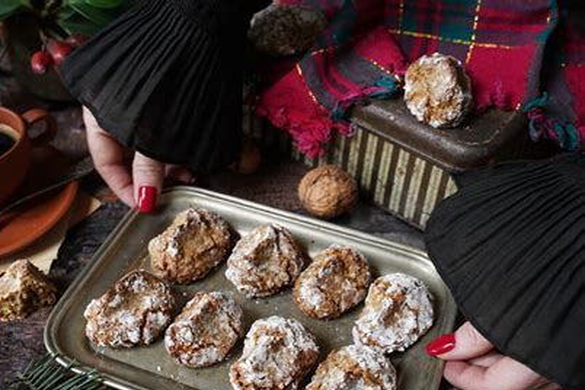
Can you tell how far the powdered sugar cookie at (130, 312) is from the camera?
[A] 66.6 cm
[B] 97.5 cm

[A]

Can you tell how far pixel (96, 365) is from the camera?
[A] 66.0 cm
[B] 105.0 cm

[A]

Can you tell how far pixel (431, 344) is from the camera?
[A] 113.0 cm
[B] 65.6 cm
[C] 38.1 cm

[B]

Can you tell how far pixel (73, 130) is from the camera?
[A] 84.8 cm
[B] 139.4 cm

[A]

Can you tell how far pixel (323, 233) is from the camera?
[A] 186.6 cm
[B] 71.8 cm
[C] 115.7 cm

[B]

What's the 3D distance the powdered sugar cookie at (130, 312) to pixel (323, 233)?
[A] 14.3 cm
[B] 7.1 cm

[A]

